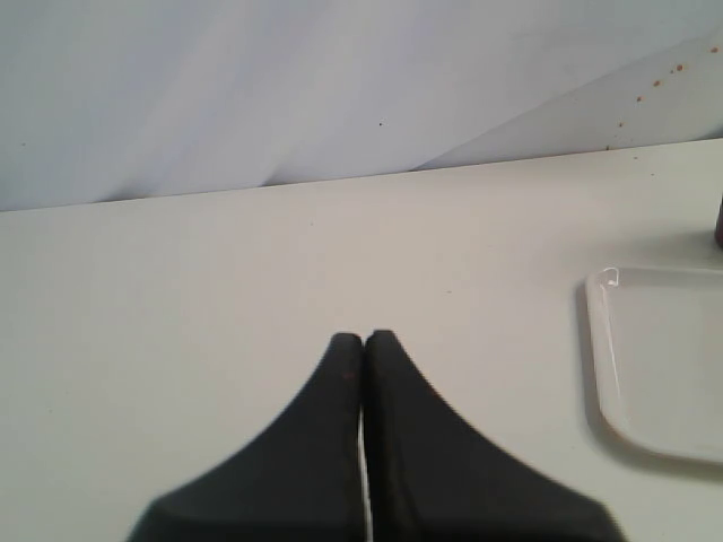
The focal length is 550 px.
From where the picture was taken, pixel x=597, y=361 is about 39 centimeters away.
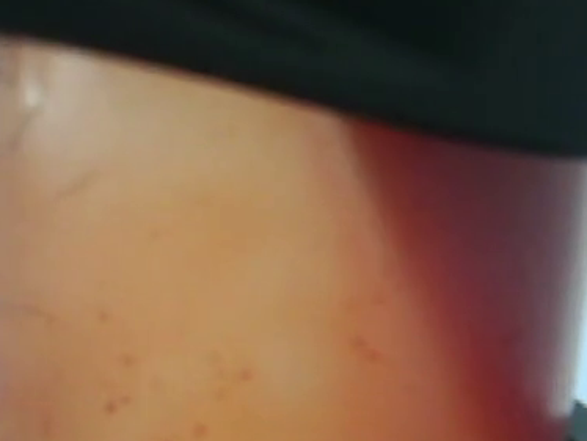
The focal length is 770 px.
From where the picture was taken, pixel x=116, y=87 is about 6 centimeters away.
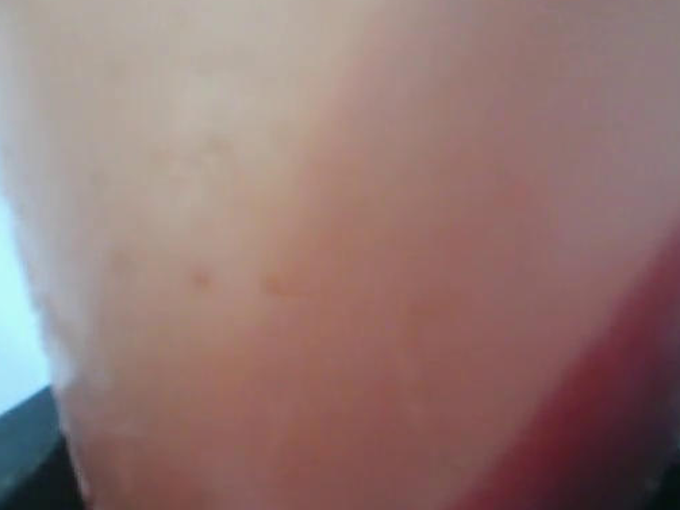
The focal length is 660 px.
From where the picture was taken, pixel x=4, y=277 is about 42 centimeters away.
